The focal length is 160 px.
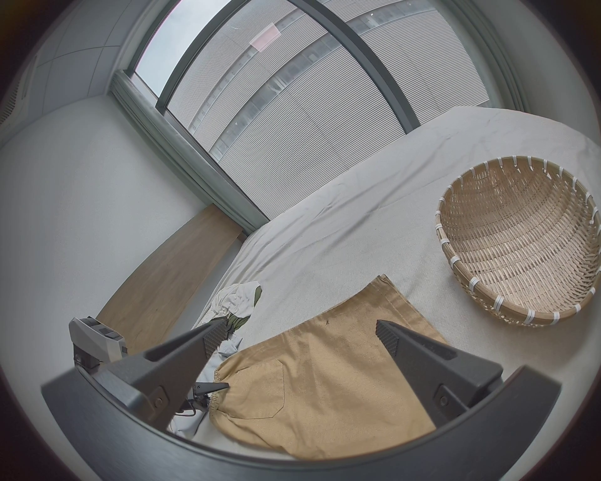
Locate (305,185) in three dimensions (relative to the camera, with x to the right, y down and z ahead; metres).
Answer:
(0.039, -0.440, 1.252)

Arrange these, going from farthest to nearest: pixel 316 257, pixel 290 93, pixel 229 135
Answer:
pixel 229 135
pixel 290 93
pixel 316 257

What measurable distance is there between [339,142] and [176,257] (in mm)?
1382

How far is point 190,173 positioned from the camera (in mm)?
1176

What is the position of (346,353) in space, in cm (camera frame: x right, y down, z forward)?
(7.3, 17.7, 22.2)

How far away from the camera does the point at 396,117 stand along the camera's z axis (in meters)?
0.831

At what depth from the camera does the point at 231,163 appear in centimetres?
126.7

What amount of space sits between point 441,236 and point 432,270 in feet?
0.269

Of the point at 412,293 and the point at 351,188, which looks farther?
the point at 351,188

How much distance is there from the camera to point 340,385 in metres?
0.180

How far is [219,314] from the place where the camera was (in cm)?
58.6

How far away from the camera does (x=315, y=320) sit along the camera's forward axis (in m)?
0.312

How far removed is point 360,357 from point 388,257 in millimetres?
197

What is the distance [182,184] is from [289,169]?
1022 mm

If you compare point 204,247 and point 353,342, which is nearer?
point 353,342

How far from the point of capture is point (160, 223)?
39.16 inches

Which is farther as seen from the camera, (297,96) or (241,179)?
(241,179)

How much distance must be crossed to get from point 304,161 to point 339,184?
0.438 metres

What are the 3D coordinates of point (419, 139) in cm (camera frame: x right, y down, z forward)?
(57.4, -48.7, 58.9)

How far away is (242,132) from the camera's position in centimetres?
109.7

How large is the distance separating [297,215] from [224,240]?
732mm

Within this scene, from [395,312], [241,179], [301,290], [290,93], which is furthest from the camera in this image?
[241,179]

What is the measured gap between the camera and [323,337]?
27.0 centimetres
